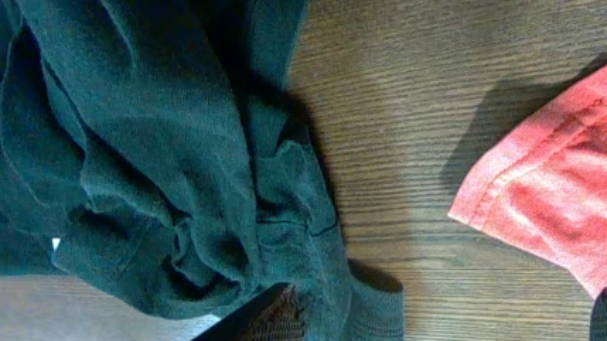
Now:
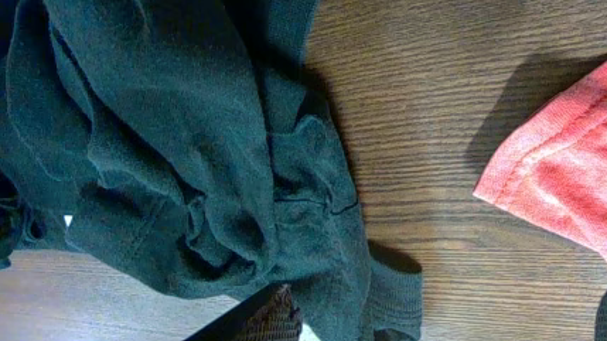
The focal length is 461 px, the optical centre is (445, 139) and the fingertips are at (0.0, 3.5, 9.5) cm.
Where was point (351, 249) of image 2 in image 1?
[331, 269]
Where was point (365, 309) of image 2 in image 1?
[346, 328]
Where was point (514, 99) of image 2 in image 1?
[485, 123]
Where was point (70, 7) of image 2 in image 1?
[61, 44]
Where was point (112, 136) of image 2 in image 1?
[104, 162]
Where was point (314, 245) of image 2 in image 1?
[296, 265]
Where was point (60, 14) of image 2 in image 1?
[51, 50]
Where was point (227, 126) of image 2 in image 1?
[211, 151]
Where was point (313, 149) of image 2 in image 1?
[293, 172]
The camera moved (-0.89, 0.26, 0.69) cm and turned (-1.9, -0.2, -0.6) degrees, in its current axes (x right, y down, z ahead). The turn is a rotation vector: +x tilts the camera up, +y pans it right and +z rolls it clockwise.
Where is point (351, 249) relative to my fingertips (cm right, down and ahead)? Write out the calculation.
In image 1: (331, 269)
Lens distortion: small
Corrected for the turn = (331, 269) rotated by (1.9, 0.2, 0.6) degrees = (332, 251)
Shift in x = 332 - 351 = -19 px
Pixels from centre = 332 - 445 = -113 px
Depth = (focal length * move right - pixels from centre * move ahead) / shift = (461 * (-0.89) - (-113) * 0.69) / (-19) = (-410.29 - (-77.97)) / (-19) = -332.32 / (-19) = 17.5 cm
Right of the camera = (x - centre x) * depth / focal length = (351 - 445) * 17.5 / 461 = -3.6 cm
Down from the camera = (y - centre y) * depth / focal length = (249 - 139) * 17.5 / 461 = 4.2 cm
Offset = (right, down, depth) - fingertips = (-3.6, 4.2, 17.5) - (0.0, 3.5, 9.5) = (-3.6, 0.7, 8.0) cm
Is that point where the fingertips would close? no
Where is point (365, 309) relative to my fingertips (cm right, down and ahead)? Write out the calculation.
In image 1: (346, 328)
Lens distortion: small
Corrected for the turn = (346, 328) rotated by (1.9, 0.2, 0.6) degrees = (347, 309)
Shift in x = 347 - 365 = -18 px
Pixels from centre = 347 - 445 = -98 px
Depth = (focal length * move right - pixels from centre * move ahead) / shift = (461 * (-0.89) - (-98) * 0.69) / (-18) = (-410.29 - (-67.62)) / (-18) = -342.67 / (-18) = 19.0 cm
Right of the camera = (x - centre x) * depth / focal length = (365 - 445) * 19.0 / 461 = -3.3 cm
Down from the camera = (y - centre y) * depth / focal length = (309 - 139) * 19.0 / 461 = 7.0 cm
Offset = (right, down, depth) - fingertips = (-3.3, 7.0, 19.0) - (0.0, 3.5, 9.5) = (-3.3, 3.5, 9.5) cm
Is that point where the fingertips would close? no
